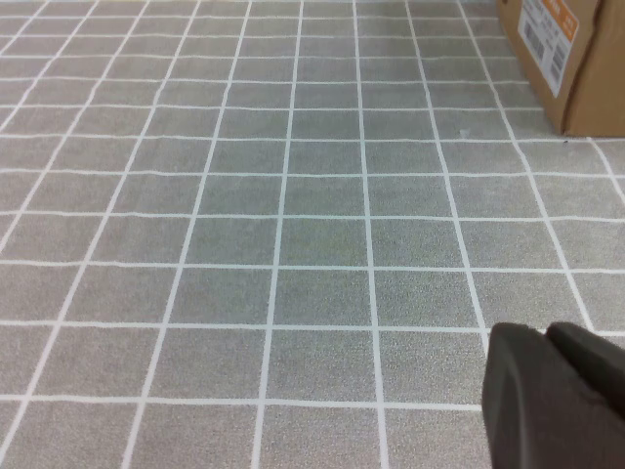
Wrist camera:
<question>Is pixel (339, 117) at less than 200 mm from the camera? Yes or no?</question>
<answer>no</answer>
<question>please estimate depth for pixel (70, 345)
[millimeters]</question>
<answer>247 mm</answer>
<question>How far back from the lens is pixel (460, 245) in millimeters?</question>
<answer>289 mm</answer>
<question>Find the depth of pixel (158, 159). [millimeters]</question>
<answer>339 mm</answer>
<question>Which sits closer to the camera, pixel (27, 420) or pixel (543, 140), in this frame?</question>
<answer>pixel (27, 420)</answer>
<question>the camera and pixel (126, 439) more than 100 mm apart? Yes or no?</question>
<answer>yes</answer>
